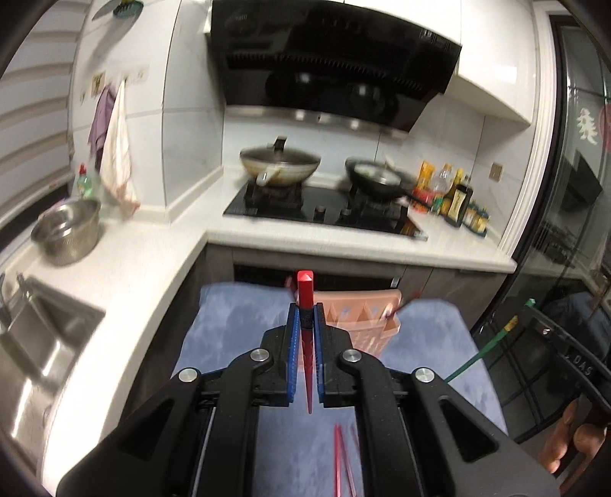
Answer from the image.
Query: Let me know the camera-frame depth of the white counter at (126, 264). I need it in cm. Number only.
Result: 47.2
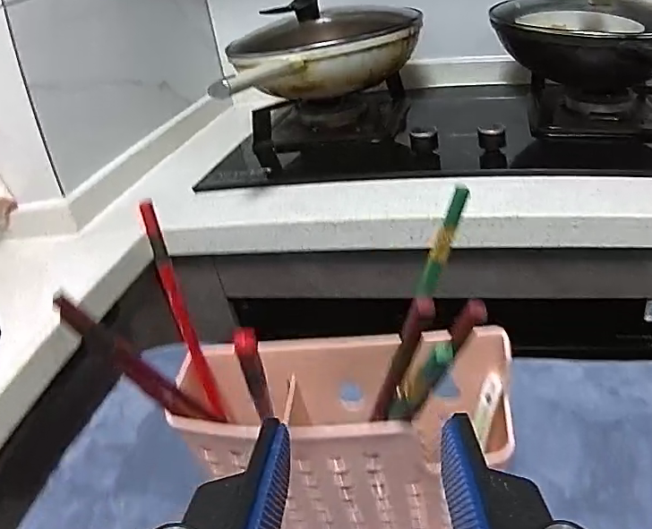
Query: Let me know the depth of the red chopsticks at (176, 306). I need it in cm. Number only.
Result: 32.2
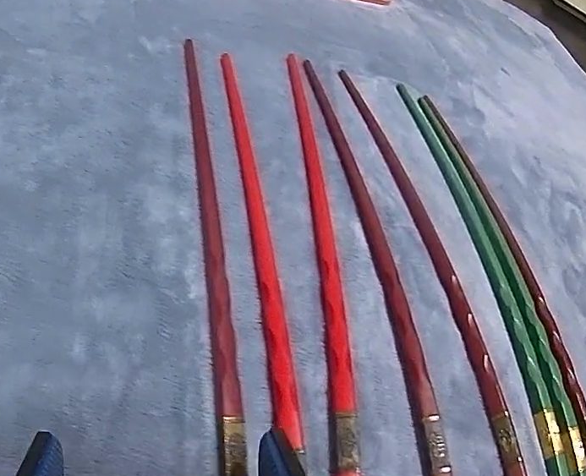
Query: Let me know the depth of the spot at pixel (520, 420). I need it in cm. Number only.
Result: 18.9
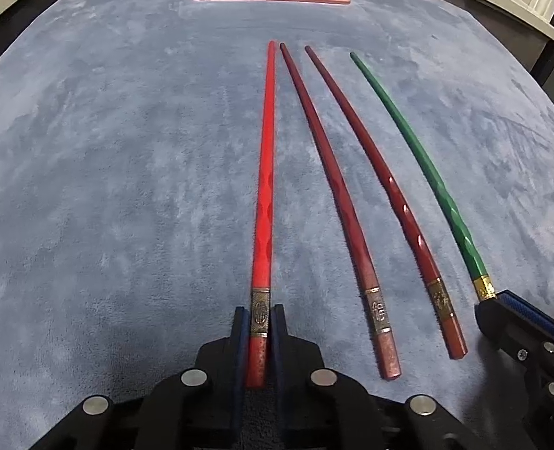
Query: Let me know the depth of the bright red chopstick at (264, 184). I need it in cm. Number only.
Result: 15.8
